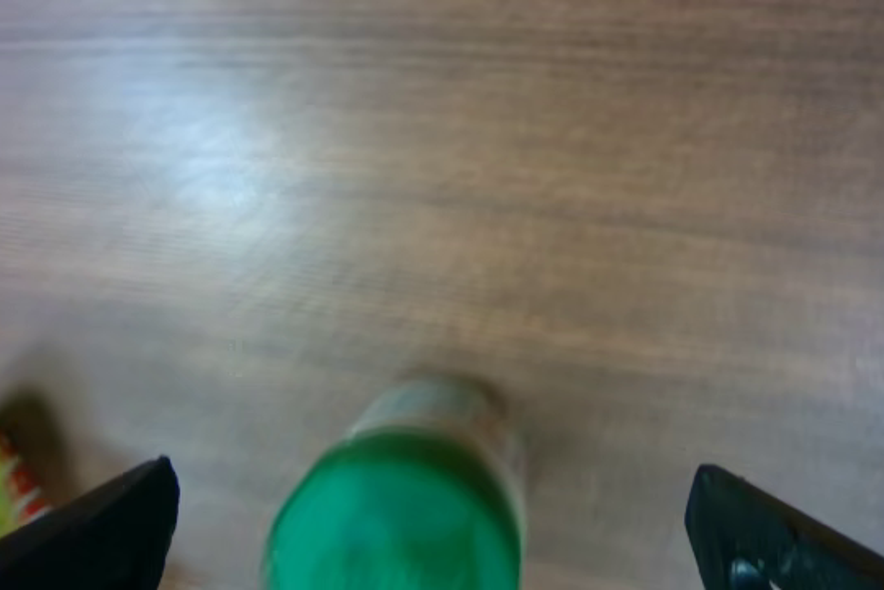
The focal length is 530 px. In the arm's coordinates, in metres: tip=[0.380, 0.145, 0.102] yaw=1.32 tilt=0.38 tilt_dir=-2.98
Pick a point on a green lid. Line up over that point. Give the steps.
Green lid: at (395, 518)
Where the gripper would land: (479, 359)
Gap right in the picture ≈ -0.013 m
Gap up in the picture ≈ -0.020 m
Picture right, in the arm's axes = (cos(yaw), sin(yaw)) = (cos(1.32), sin(1.32)) = (0.248, 0.969)
Picture up, in the arm's axes = (-sin(yaw), cos(yaw)) = (-0.969, 0.248)
Move = gap right × picture right + gap up × picture up = -0.013 × (0.248, 0.969) + (-0.020) × (-0.969, 0.248) = (0.016, -0.018) m
New position = tip + move = (0.380, 0.145) + (0.016, -0.018) = (0.396, 0.127) m
Length of the move = √(0.016² + (-0.018)²) = 0.024 m
Lined up already (within 0.02 m)? 0.024 ≥ 0.02, so no
